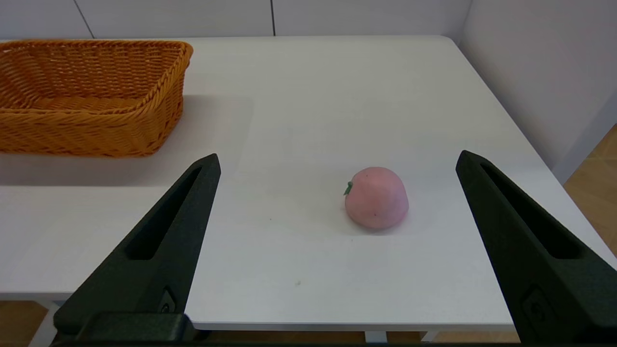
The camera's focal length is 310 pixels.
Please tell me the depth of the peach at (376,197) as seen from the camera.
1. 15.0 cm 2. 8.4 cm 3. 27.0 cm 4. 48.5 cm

3.

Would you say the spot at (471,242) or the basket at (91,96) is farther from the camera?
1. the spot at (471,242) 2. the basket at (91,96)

2.

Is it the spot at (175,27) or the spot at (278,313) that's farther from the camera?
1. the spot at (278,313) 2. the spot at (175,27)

2.

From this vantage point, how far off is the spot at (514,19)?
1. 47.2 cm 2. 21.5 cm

1.

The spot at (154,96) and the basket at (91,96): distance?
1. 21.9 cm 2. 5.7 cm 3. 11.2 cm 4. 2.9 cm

1.

